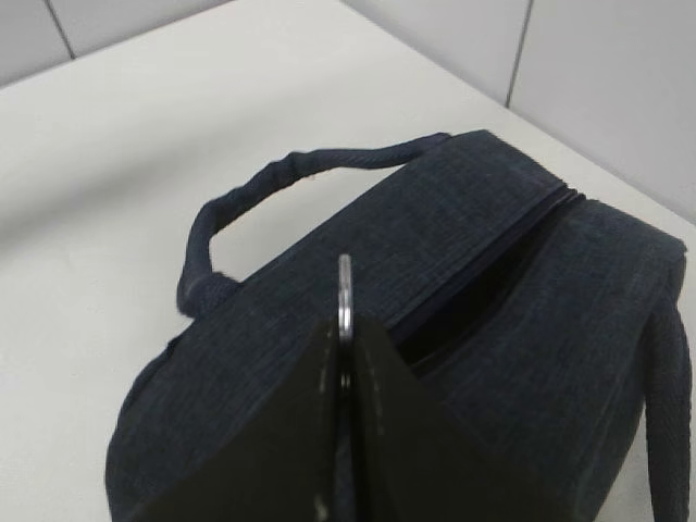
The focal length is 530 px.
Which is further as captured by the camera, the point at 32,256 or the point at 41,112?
the point at 41,112

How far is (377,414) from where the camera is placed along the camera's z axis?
0.079 meters

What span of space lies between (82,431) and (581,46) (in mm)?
493

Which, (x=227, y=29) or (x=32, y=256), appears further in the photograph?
(x=227, y=29)

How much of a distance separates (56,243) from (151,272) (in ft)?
0.343

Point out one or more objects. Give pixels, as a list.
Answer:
- ring [345, 293]

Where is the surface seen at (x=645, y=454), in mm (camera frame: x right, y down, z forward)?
(177, 128, 324)

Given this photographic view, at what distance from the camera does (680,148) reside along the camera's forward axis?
430mm

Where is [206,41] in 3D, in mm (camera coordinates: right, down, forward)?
(-190, -262, 706)

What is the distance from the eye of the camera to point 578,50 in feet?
1.530

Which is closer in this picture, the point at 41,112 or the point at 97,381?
the point at 97,381

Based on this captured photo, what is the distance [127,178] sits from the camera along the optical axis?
535mm

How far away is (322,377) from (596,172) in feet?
1.562

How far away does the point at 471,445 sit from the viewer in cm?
7.2

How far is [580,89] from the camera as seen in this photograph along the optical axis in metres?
0.483

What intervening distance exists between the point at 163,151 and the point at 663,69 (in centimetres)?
46.1

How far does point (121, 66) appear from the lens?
2.222ft

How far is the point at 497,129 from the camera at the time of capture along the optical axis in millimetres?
545
